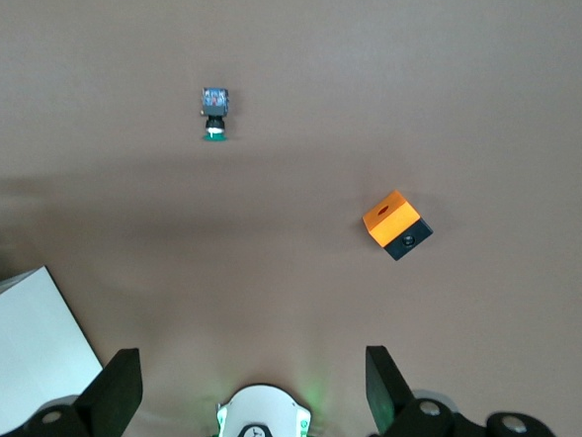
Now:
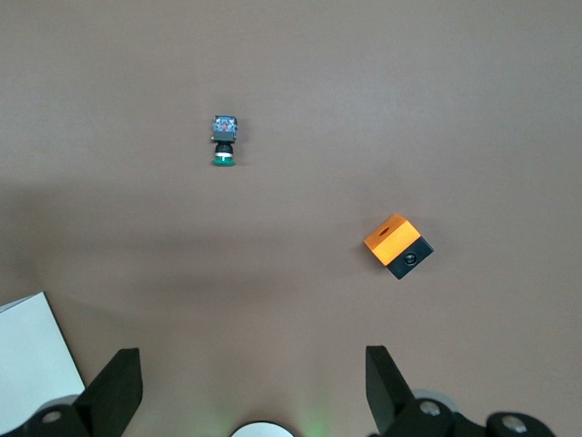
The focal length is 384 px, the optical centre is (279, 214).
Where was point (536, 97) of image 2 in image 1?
[559, 61]
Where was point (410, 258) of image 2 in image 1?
[408, 240]
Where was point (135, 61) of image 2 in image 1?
[115, 26]
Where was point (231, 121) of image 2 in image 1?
[221, 93]
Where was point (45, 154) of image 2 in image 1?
[31, 129]
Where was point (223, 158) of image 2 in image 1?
[213, 135]
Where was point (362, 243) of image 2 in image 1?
[360, 220]
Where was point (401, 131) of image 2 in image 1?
[405, 101]
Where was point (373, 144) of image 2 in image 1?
[374, 116]
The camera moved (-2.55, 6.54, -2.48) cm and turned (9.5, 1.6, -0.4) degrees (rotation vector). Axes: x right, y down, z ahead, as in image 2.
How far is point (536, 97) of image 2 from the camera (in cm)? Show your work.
Match in image 1: (559, 61)
Lens distortion: small
Without the rotation = (559, 61) rotated by (-9.5, -1.6, 0.4) degrees = (531, 135)
Shift in y = 135 - 97 = 38 px
Pixels from centre = 135 - 214 = -79 px
Depth = (focal length × move down - pixels from centre × move ahead) / shift = (384 × 6.54 - (-79) × (-2.48)) / 38 = (2511.36 - 195.92) / 38 = 2315.44 / 38 = 60.9 cm
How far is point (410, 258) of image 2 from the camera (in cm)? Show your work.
Match in image 1: (408, 240)
Lens distortion: small
Without the rotation = (408, 240) rotated by (-9.5, -1.6, 0.4) degrees = (399, 306)
Shift in y = 306 - 258 = 48 px
Pixels from centre = 306 - 214 = 92 px
Depth = (focal length × move down - pixels from centre × move ahead) / shift = (384 × 6.54 - 92 × (-2.48)) / 48 = (2511.36 - (-228.16)) / 48 = 2739.52 / 48 = 57.1 cm
